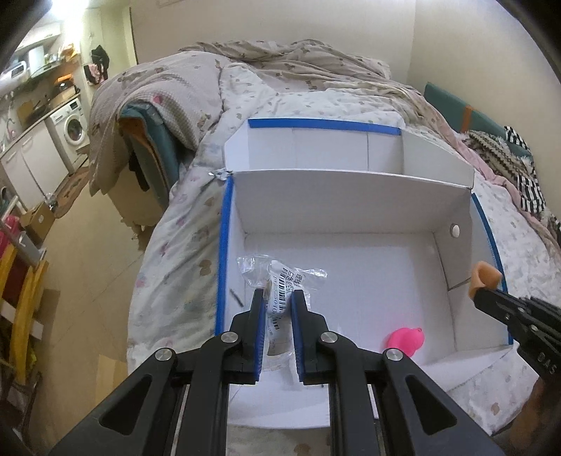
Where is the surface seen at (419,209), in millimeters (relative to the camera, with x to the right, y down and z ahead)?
(200, -42, 258)

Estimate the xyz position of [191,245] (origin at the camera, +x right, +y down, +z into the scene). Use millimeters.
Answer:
(-142, 11, 335)

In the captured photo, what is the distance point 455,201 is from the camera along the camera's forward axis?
0.237 meters

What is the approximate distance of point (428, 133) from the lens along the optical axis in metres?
0.749

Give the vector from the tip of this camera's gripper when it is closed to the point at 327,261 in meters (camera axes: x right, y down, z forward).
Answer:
(0.068, -0.004, 0.163)

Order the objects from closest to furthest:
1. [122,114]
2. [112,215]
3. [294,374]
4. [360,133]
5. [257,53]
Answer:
[294,374]
[122,114]
[360,133]
[257,53]
[112,215]

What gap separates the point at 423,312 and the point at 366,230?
15.5 cm

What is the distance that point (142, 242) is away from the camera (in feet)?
3.104

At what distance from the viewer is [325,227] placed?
0.300 meters

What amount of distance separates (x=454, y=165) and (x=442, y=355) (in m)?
0.296

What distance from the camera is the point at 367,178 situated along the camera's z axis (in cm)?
21.4

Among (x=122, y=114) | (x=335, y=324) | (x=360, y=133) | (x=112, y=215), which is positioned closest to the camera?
(x=335, y=324)

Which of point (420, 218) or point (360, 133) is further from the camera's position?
point (360, 133)

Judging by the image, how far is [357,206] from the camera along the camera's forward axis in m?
0.257

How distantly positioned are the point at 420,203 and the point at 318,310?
0.658 feet

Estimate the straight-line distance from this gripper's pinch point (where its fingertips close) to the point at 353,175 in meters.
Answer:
0.153

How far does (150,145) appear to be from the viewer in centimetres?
37.1

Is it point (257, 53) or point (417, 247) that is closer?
point (417, 247)

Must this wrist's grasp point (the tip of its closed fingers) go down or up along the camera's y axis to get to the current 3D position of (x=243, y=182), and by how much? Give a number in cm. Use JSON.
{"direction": "up", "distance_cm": 9.4}

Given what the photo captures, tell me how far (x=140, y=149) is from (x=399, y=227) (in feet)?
1.741

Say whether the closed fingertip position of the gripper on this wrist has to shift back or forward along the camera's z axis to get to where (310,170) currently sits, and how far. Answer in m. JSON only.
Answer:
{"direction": "forward", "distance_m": 0.076}

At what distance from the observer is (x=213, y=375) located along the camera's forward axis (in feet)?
0.191

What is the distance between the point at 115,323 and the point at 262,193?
0.937 meters

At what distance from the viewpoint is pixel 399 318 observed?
251 millimetres

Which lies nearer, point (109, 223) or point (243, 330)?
point (243, 330)

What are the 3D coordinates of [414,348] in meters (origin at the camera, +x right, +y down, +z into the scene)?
(0.166, 0.134, 0.199)
